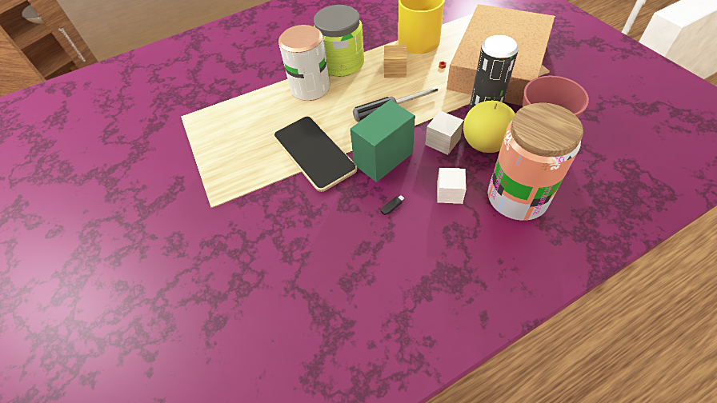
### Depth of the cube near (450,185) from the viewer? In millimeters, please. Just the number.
590

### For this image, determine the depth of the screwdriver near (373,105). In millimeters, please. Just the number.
708

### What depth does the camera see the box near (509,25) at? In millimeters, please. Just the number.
767

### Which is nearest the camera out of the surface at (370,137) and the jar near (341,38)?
surface at (370,137)

